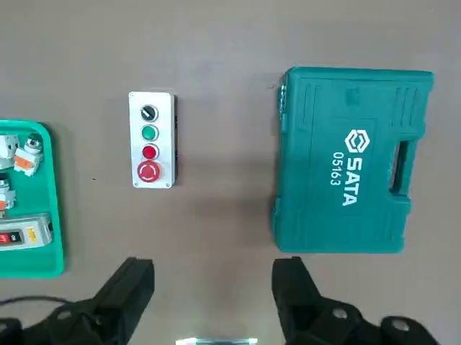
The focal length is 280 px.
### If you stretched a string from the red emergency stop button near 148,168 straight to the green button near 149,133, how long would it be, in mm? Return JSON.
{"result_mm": 61}

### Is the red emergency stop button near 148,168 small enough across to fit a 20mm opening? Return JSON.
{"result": false}

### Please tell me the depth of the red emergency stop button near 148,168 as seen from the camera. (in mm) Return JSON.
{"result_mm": 486}

